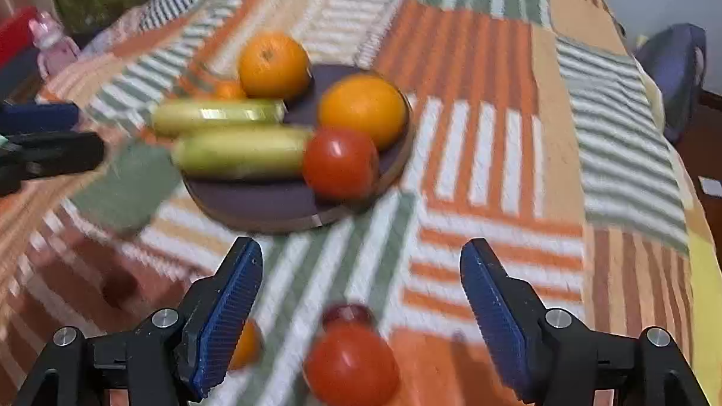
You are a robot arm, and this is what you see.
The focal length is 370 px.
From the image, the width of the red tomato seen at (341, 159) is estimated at 4.7 cm.
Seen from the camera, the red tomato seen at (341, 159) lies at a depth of 21.8 cm.
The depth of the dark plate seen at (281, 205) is 25.4 cm.
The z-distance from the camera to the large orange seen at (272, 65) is 30.8 cm.
